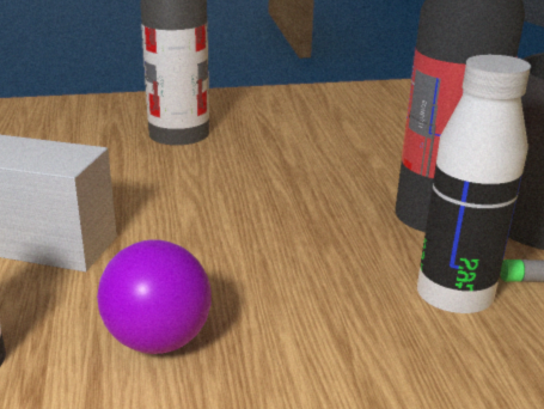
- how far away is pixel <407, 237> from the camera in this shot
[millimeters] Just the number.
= 499
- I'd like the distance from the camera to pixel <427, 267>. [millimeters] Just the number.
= 426
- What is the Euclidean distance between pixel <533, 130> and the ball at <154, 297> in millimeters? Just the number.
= 259
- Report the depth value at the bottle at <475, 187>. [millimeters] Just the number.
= 388
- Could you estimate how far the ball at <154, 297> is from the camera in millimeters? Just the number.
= 349
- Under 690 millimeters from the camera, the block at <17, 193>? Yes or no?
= Yes
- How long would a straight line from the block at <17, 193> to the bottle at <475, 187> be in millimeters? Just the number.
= 260
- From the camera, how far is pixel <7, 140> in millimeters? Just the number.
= 466
